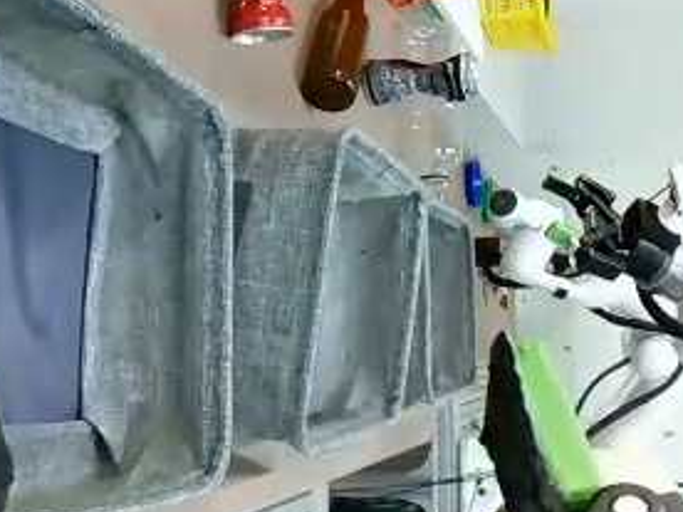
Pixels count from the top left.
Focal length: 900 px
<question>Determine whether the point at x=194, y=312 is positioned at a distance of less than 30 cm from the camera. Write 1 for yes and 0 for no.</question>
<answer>0</answer>
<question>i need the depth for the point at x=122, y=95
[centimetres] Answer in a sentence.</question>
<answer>Relative to the camera, the point at x=122, y=95 sits at a depth of 47.9 cm.</answer>
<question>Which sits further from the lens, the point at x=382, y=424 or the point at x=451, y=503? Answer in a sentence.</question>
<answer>Ranking the point at x=451, y=503 and the point at x=382, y=424 by depth, the farther comes out as the point at x=451, y=503.</answer>
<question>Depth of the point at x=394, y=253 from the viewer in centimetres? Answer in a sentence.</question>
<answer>The camera sees the point at x=394, y=253 at a depth of 84.5 cm.</answer>
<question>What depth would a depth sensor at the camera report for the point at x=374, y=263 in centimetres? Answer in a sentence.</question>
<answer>The point at x=374, y=263 lies at roughly 84.8 cm from the camera.</answer>
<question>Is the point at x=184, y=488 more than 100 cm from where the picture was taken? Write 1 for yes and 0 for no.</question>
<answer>0</answer>
